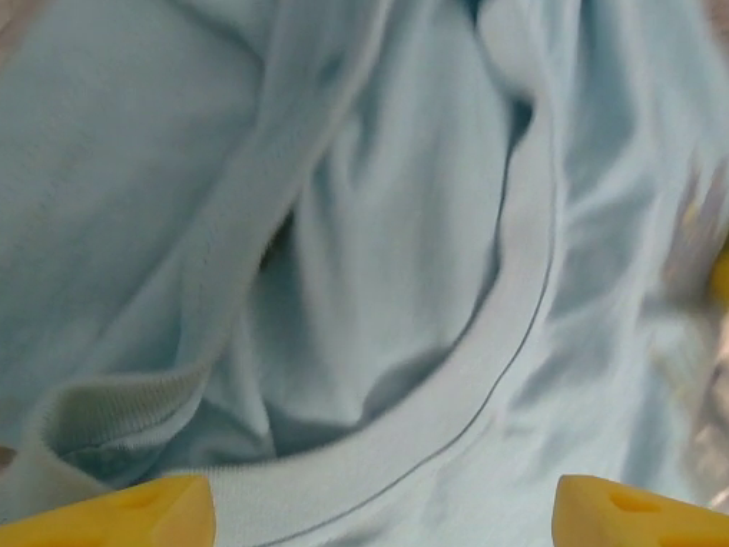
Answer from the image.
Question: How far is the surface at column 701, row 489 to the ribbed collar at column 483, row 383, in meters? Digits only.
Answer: 0.145

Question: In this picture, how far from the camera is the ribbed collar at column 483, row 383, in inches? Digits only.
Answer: 7.0

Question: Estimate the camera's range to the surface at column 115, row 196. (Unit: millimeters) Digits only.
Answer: 139

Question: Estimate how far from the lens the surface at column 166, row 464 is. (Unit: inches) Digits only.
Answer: 5.4

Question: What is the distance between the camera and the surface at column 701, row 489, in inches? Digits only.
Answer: 9.6

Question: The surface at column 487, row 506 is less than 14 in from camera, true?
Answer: Yep

